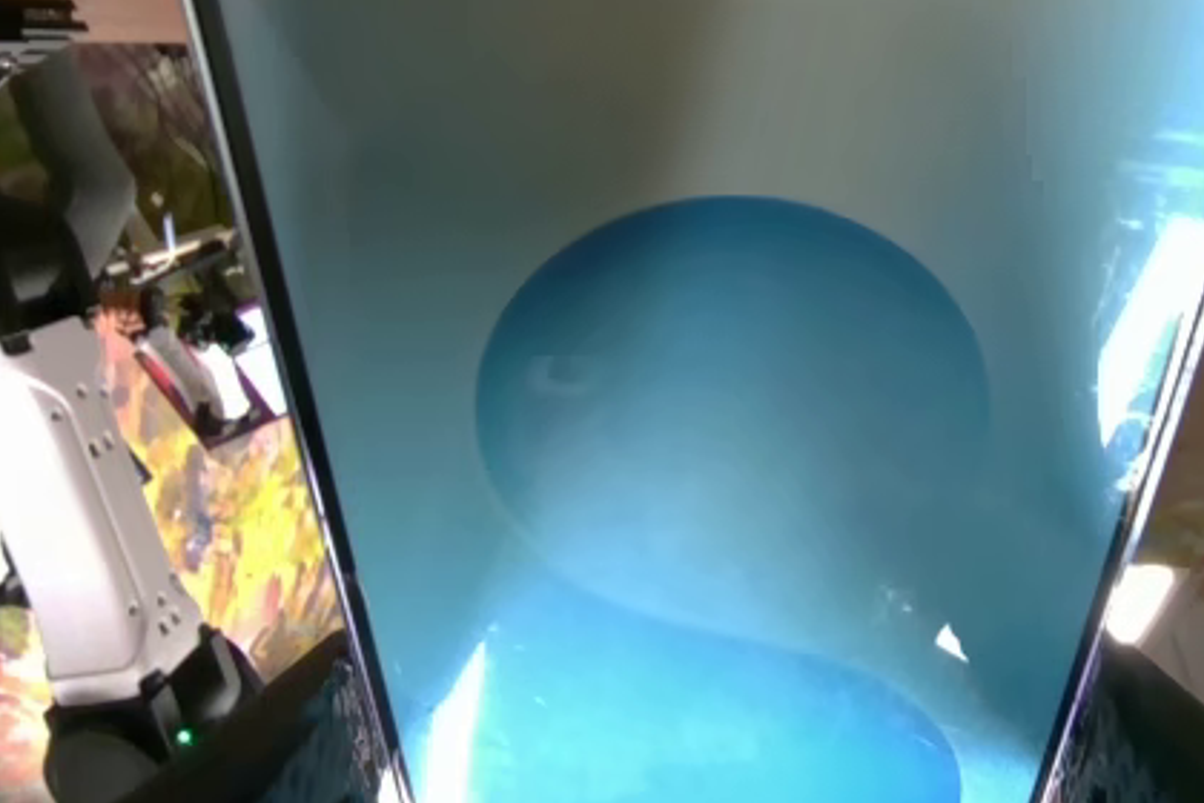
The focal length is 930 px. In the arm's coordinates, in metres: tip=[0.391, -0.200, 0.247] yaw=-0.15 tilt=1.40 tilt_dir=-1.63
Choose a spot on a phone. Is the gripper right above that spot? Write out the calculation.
Phone: pixel (732, 402)
Going straight down, the gripper lands at: (723, 676)
Error right in the image ≈ 0.016 m
Error up in the image ≈ 0.015 m
Image right, in the arm's axes = (cos(yaw), sin(yaw)) = (cos(-0.15), sin(-0.15)) = (0.989, -0.149)
Image up, in the arm's axes = (-sin(yaw), cos(yaw)) = (0.149, 0.989)
Move = error right * image right + error up * image up = 0.016 * (0.989, -0.149) + 0.015 * (0.149, 0.989) = (0.018, 0.012) m
Goal = tip + move = (0.391, -0.200) + (0.018, 0.012) = (0.409, -0.188) m
Length of the move = sqrt(0.018^2 + 0.012^2) = 0.022 m
Lined up (within 0.02 m)? 0.022 >= 0.02, so no
